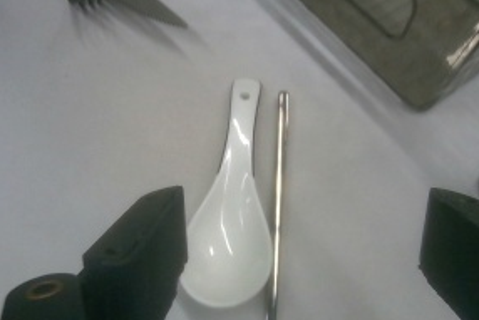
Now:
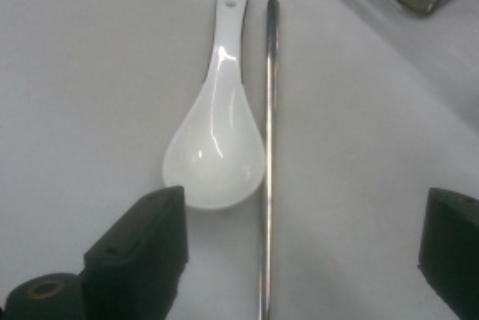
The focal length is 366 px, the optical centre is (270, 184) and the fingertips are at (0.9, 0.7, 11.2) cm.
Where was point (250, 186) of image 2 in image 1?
[258, 283]
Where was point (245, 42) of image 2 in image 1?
[257, 134]
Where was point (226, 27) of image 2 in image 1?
[241, 120]
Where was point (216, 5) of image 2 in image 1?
[231, 95]
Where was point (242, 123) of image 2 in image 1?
[251, 218]
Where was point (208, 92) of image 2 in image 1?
[221, 186]
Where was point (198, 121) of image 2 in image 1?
[211, 212]
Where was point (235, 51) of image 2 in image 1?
[248, 144]
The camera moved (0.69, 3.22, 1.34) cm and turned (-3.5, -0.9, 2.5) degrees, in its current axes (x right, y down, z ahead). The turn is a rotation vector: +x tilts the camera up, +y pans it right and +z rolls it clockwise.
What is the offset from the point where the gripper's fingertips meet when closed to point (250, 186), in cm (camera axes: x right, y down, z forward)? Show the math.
Match in image 1: (258, 283)
Lens distortion: small
Corrected for the turn = (258, 283) rotated by (3.5, 0.9, -2.5) degrees = (268, 260)
Disparity in y = 260 - 186 = 74 px
Pixels from centre = 260 - 184 = 76 px
Depth = (focal length * move down - pixels from centre * move ahead) / disparity = (366 * 3.22 - 76 * 1.34) / 74 = (1178.52 - 101.84) / 74 = 1076.68 / 74 = 14.5 cm
Right of the camera = (x - centre x) * depth / focal length = (250 - 270) * 14.5 / 366 = -0.8 cm
Down from the camera = (y - centre y) * depth / focal length = (186 - 184) * 14.5 / 366 = 0.1 cm
Offset = (right, down, depth) - fingertips = (-0.8, 0.1, 14.5) - (0.9, 0.7, 11.2) = (-1.7, -0.6, 3.3) cm
Between the fingers? no
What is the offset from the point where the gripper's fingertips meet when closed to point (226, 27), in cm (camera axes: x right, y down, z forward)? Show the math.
Match in image 1: (241, 120)
Lens distortion: small
Corrected for the turn = (241, 120) rotated by (3.5, 0.9, -2.5) degrees = (243, 98)
Disparity in y = 98 - 27 = 71 px
Pixels from centre = 98 - 184 = -86 px
Depth = (focal length * move down - pixels from centre * move ahead) / disparity = (366 * 3.22 - (-86) * 1.34) / 71 = (1178.52 - (-115.24)) / 71 = 1293.76 / 71 = 18.2 cm
Right of the camera = (x - centre x) * depth / focal length = (226 - 270) * 18.2 / 366 = -2.2 cm
Down from the camera = (y - centre y) * depth / focal length = (27 - 184) * 18.2 / 366 = -7.8 cm
Offset = (right, down, depth) - fingertips = (-2.2, -7.8, 18.2) - (0.9, 0.7, 11.2) = (-3.1, -8.5, 7.0) cm
Between the fingers? no
